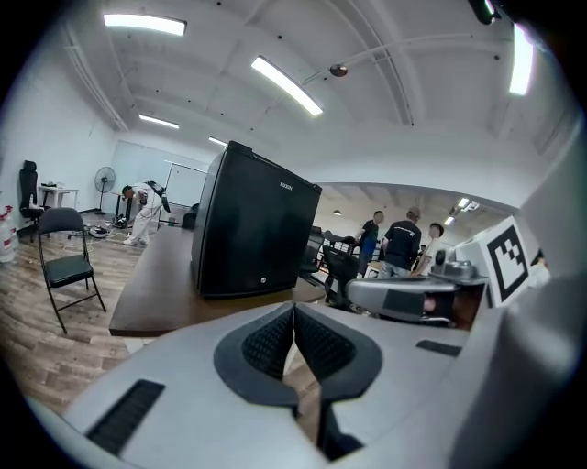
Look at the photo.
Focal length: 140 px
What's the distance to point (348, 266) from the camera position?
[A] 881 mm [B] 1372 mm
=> [B]
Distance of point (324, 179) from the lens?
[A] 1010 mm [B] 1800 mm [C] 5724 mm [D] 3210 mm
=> [D]
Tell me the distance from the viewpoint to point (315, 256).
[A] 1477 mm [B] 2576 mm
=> [B]
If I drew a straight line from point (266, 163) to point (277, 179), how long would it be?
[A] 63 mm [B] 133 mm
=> [A]
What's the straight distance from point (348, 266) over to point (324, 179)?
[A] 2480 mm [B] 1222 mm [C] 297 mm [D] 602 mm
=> [A]
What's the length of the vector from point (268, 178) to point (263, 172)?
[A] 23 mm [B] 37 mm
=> [A]
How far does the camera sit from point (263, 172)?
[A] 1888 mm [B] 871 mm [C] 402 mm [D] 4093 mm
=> [C]
